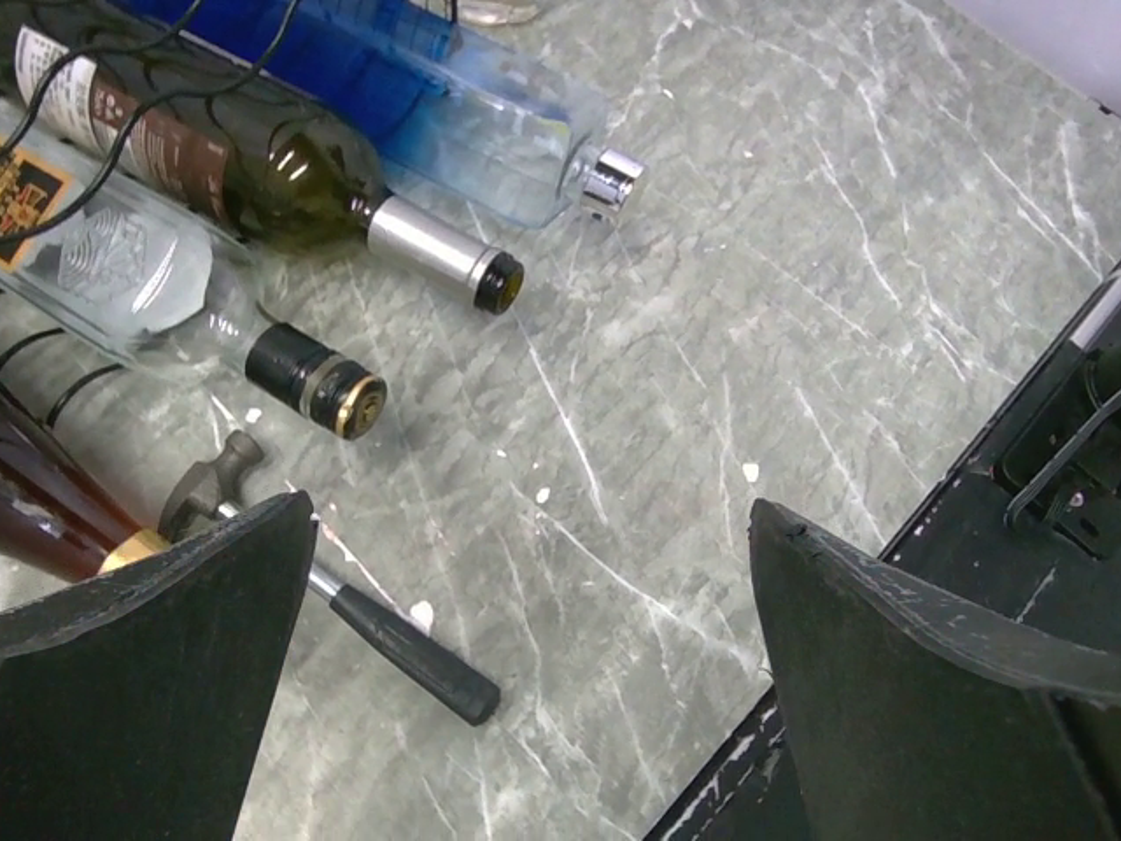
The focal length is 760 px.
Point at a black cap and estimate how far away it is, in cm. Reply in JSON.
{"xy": [323, 384], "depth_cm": 29.0}
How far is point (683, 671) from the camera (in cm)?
33.5
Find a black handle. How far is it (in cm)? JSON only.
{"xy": [456, 684], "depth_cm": 30.8}
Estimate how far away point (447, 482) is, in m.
0.357
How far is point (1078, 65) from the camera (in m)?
0.574
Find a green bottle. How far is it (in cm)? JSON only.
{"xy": [249, 153], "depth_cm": 33.2}
